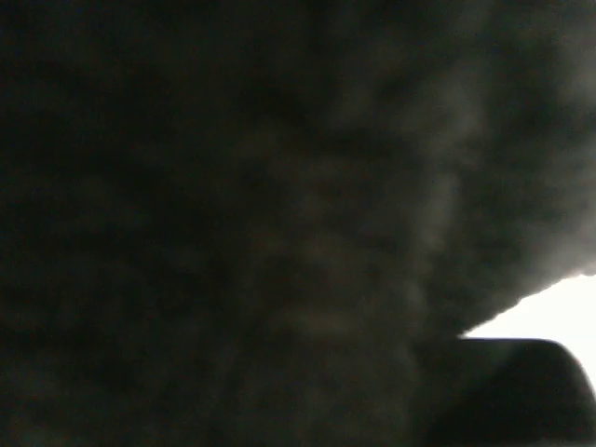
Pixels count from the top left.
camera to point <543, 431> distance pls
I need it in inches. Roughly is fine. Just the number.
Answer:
1
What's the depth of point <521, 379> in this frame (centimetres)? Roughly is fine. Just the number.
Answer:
3
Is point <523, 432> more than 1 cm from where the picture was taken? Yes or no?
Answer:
Yes
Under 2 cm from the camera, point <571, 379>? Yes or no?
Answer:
No
